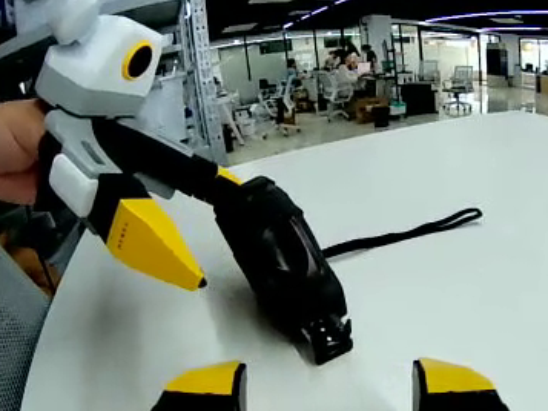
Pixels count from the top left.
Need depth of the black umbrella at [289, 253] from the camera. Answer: 0.168 m
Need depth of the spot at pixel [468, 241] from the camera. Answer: 0.239 m
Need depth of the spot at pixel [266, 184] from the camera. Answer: 0.189 m
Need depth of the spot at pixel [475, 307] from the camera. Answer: 0.171 m
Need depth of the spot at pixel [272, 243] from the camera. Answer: 0.169 m
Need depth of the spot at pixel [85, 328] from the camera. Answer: 0.224 m
